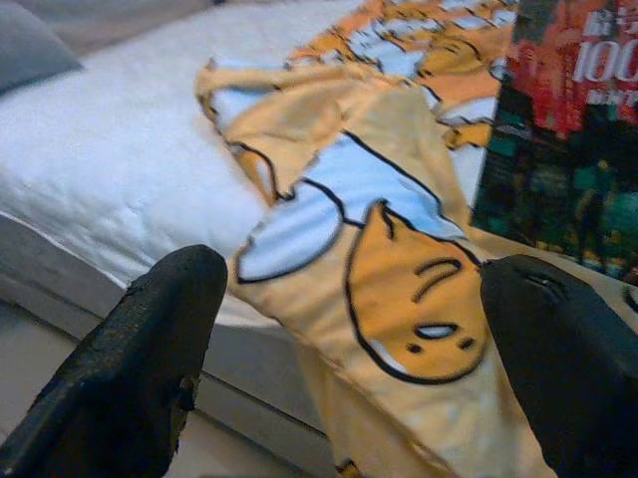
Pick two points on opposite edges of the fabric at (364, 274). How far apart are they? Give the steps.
Actual size ≈ 19.1 cm
Endpoints: (256, 306), (471, 243)
Size in pixels = sqrt((471 - 256)^2 + (306 - 243)^2) = 224 px
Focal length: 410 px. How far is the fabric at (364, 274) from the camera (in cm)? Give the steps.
Distance from the camera = focal length * actual size / size in pixels = 410 * 19.1 / 224 = 35.0 cm
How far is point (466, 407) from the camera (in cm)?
28.3
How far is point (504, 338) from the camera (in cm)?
9.1
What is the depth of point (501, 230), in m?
0.340
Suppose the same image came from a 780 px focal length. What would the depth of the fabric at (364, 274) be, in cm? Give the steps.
Distance from the camera = focal length * actual size / size in pixels = 780 * 19.1 / 224 = 66.5 cm
